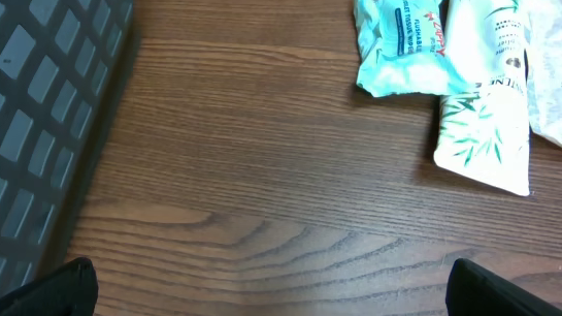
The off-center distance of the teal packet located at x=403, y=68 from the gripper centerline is ten centimetres right.
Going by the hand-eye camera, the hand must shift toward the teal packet up.
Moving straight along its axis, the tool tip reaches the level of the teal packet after eighteen centimetres.
